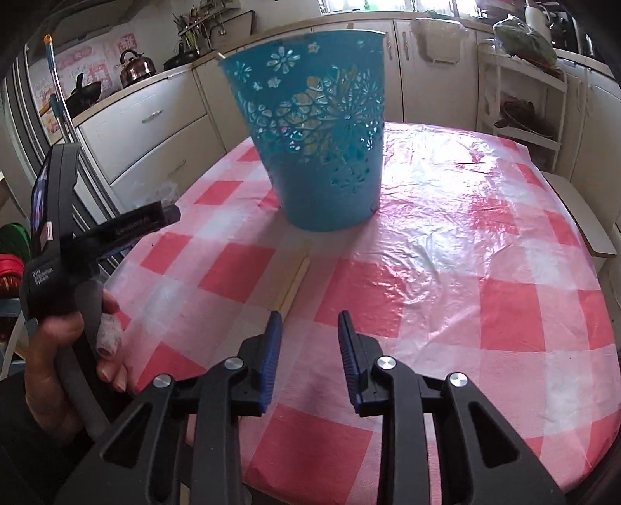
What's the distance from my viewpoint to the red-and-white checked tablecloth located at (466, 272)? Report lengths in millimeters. About 148 millimeters
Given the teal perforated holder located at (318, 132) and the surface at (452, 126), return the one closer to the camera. The teal perforated holder located at (318, 132)
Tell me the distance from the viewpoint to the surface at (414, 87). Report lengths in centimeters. About 77.9 centimeters
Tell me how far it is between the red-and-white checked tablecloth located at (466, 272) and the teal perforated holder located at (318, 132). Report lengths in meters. About 0.141 meters
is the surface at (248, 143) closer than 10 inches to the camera No
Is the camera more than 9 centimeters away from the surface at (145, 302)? Yes
